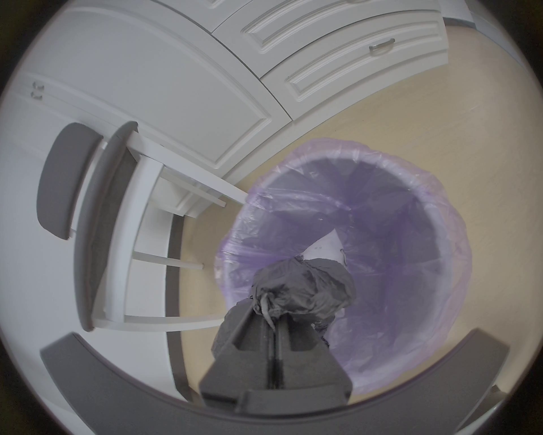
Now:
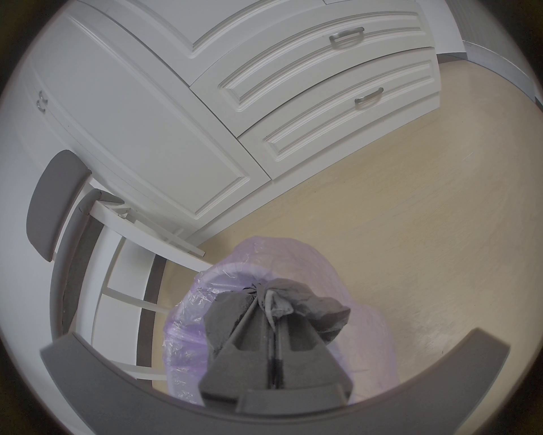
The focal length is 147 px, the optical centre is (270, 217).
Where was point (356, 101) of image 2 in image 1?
[371, 48]
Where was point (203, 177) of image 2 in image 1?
[225, 121]
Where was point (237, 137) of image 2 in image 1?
[259, 78]
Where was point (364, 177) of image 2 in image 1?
[382, 116]
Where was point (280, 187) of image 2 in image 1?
[300, 128]
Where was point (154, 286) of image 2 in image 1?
[175, 244]
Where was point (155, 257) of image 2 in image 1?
[173, 218]
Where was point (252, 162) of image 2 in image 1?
[274, 103]
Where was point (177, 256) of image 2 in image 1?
[219, 184]
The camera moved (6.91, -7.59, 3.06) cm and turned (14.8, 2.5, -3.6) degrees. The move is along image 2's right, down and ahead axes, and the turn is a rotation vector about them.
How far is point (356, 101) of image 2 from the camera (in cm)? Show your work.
Match in image 1: (371, 48)
Lens distortion: too large to triangulate
Depth ~ 31.5 cm
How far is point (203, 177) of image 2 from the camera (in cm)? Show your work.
Match in image 1: (225, 121)
Lens distortion: too large to triangulate
Depth ~ 44.5 cm
